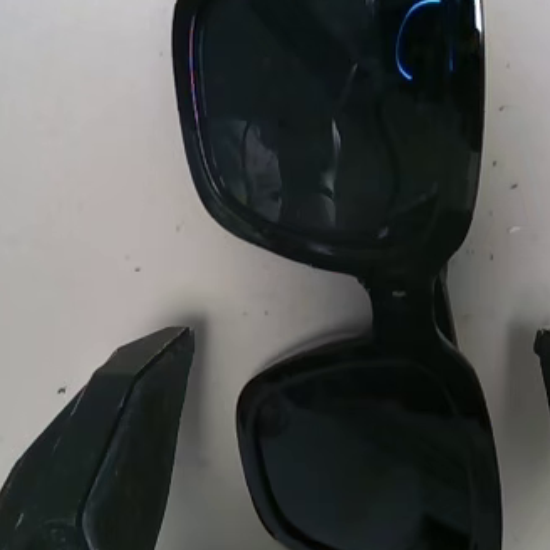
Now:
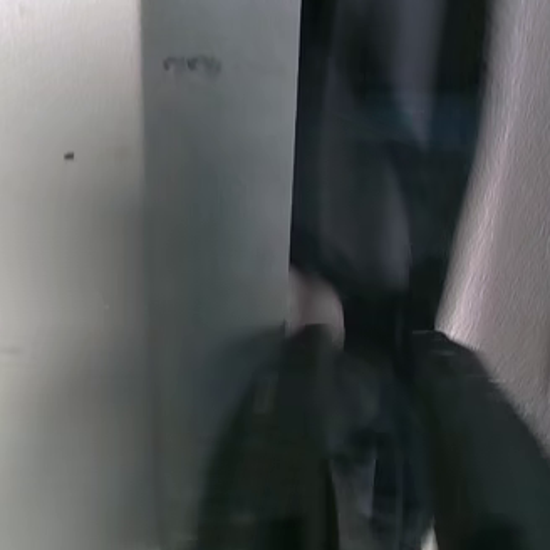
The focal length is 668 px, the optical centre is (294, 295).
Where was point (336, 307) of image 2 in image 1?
out of view
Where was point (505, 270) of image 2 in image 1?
out of view
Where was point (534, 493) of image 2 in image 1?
on the gripper
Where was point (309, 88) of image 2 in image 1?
out of view
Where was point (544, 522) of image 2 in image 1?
on the gripper
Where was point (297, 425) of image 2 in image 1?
on the gripper
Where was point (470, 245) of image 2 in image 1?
out of view
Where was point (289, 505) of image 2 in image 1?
on the gripper
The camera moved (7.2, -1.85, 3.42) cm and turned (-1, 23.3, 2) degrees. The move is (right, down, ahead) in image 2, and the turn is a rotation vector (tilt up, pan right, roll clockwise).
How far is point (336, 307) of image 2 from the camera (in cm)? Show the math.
Same point in image 1: out of view, so can't triangulate
Estimated depth: about 14.0 cm
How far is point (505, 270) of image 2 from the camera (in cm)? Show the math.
Same point in image 1: out of view, so can't triangulate
Estimated depth: about 14.6 cm
